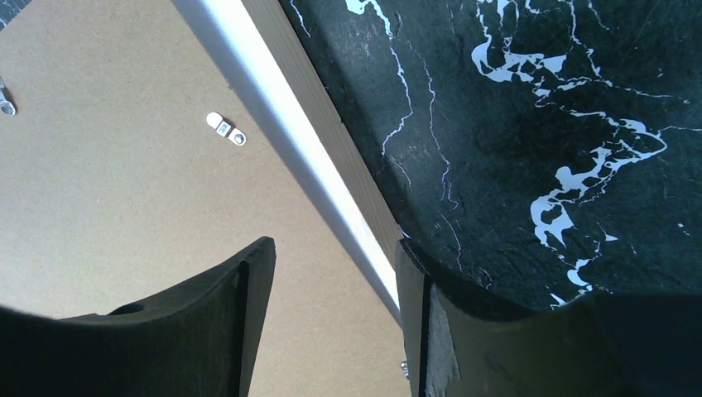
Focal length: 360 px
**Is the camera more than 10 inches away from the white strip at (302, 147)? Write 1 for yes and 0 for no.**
0

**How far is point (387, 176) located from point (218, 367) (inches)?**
5.3

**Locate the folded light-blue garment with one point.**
not found

